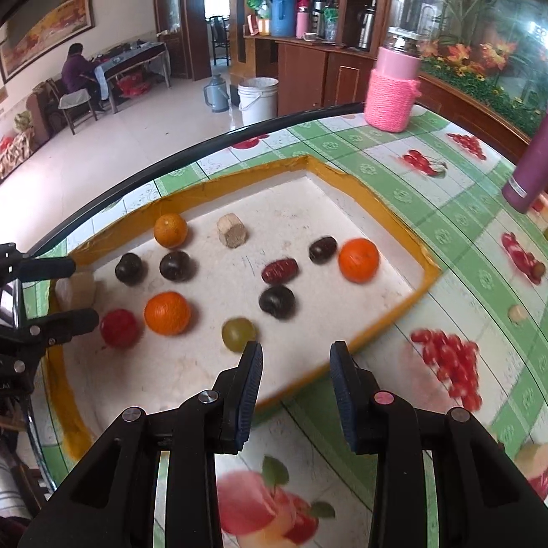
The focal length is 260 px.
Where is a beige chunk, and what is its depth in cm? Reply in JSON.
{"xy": [231, 229], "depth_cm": 21.0}
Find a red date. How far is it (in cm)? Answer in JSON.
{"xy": [280, 271], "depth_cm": 20.0}
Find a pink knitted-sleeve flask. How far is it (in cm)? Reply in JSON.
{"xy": [393, 92], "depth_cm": 29.2}
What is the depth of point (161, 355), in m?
0.174
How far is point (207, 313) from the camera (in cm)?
19.4
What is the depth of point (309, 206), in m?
0.254
